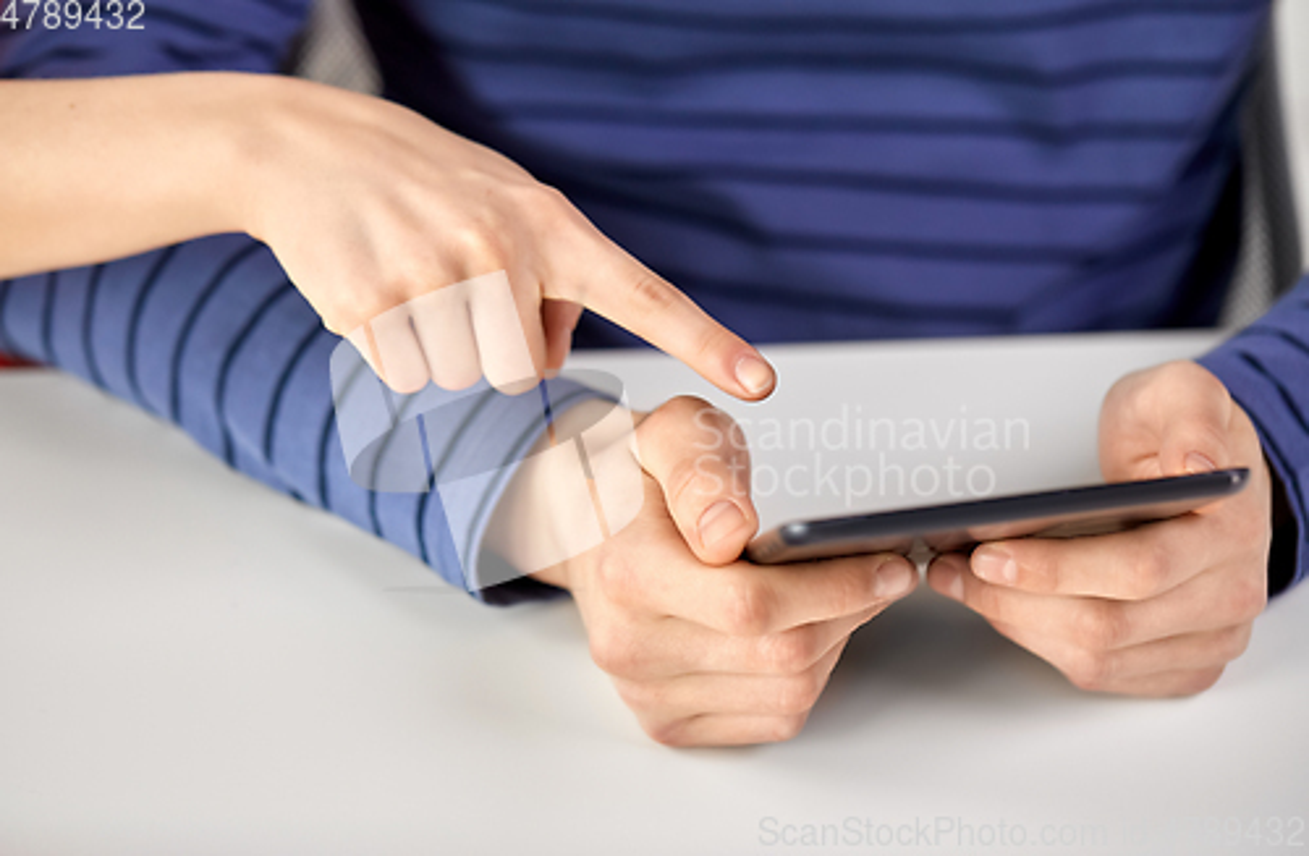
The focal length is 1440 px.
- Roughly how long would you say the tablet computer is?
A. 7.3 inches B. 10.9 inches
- A. 7.3 inches
